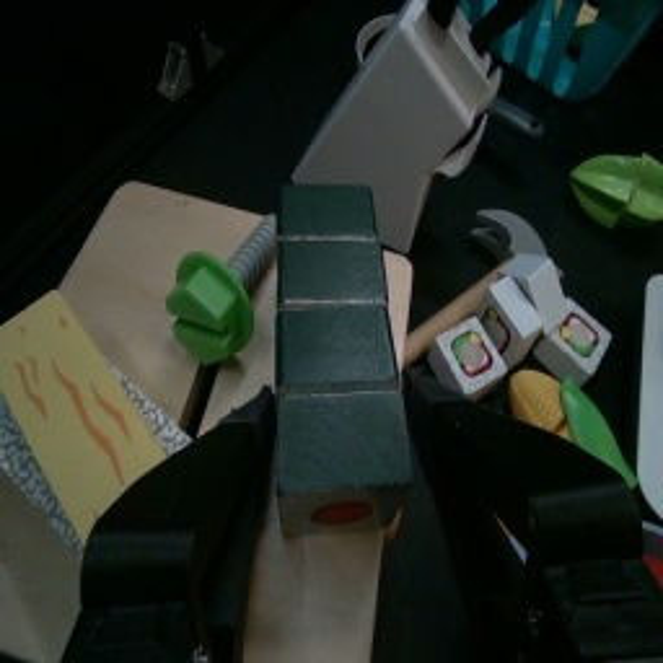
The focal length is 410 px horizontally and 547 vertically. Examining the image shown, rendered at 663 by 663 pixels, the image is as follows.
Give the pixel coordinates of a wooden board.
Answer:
[143, 247]

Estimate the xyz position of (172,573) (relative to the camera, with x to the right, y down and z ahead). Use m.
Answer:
(-0.027, 0.031, 0.069)

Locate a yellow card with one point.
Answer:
(78, 493)

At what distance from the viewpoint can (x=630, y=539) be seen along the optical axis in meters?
0.073

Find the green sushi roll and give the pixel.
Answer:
(337,312)

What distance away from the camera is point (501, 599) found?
101 mm

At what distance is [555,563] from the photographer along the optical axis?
7.2 cm

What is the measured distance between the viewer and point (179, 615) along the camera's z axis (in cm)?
6.9

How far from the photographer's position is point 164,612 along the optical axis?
69 mm

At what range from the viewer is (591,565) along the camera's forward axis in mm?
72

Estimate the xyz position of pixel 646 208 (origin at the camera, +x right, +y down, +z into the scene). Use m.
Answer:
(0.277, -0.084, 0.356)

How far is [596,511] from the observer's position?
7.3 centimetres

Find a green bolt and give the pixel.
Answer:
(216,291)

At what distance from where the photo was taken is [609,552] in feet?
0.238
